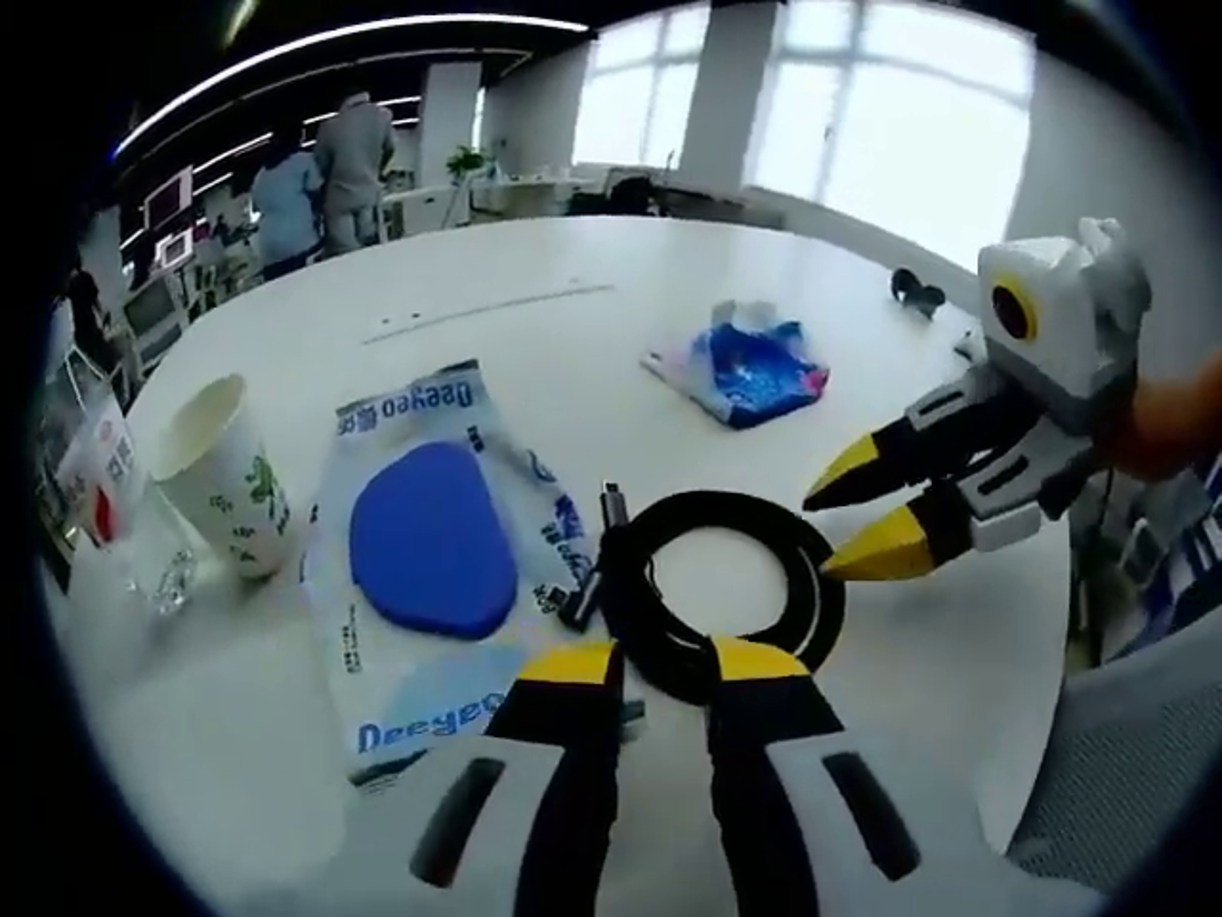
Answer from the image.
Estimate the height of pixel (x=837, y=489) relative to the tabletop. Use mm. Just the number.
30

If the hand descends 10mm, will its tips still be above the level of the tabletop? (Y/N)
Y

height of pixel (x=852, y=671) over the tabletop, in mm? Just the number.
0

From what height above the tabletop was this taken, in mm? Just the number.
150

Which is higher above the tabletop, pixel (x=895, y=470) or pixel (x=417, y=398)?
pixel (x=895, y=470)

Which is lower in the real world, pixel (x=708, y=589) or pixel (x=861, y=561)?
pixel (x=708, y=589)

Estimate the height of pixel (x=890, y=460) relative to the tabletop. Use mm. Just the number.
53

